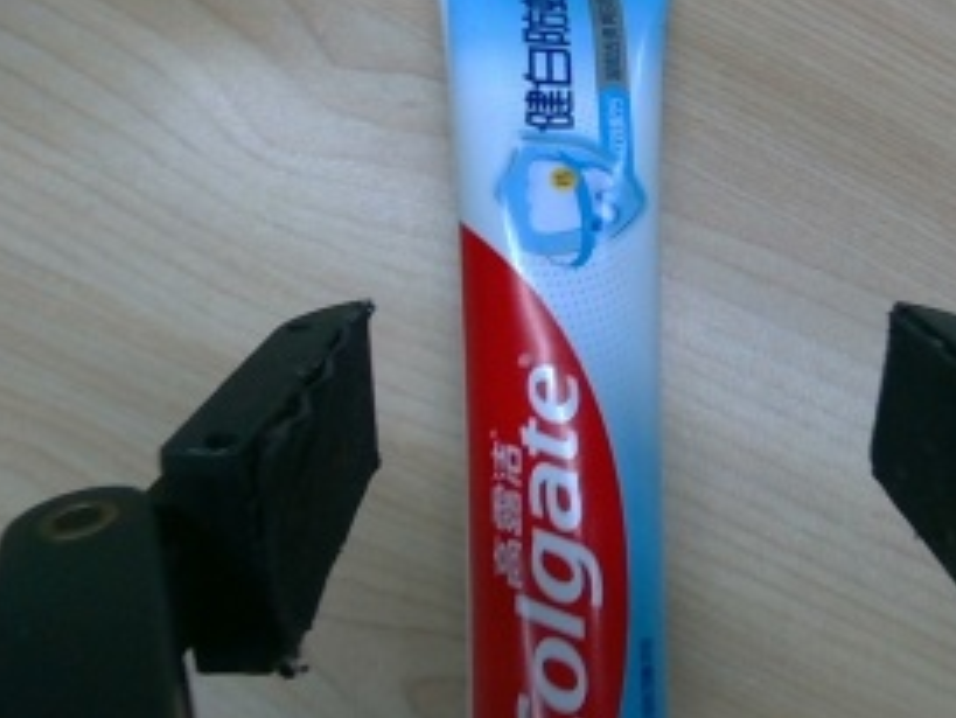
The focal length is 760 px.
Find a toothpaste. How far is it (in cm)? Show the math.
Pixel: (562, 316)
Opposite edges: (463, 318), (656, 318)
Apparent size = 656 - 463 = 193 px
Real size ≈ 4.0 cm
Distance from the camera = focal length * real size / apparent size = 760 * 4.0 / 193 = 15.8 cm
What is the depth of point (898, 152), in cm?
18.9
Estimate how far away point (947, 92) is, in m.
0.19
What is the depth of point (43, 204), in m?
0.17
